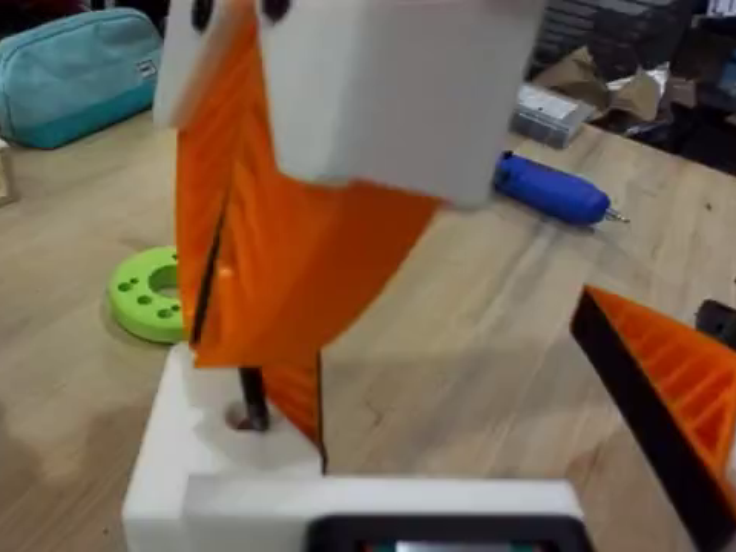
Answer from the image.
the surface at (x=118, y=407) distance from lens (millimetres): 318
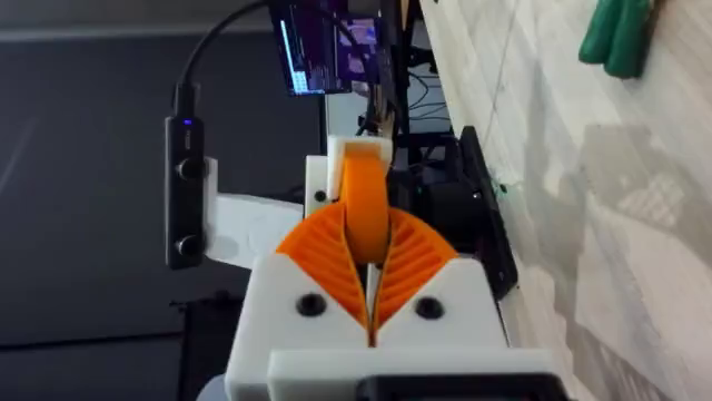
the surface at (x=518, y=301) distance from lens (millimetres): 400
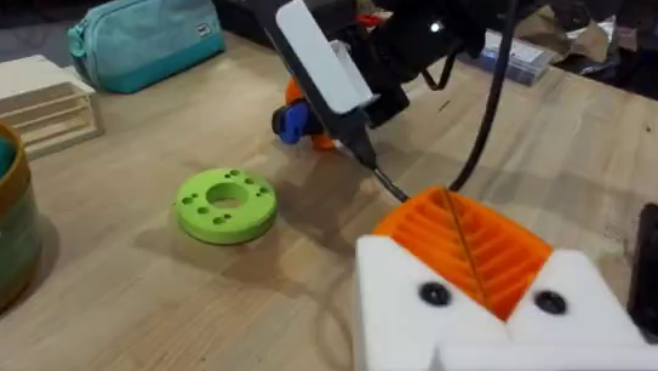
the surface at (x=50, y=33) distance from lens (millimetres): 1337
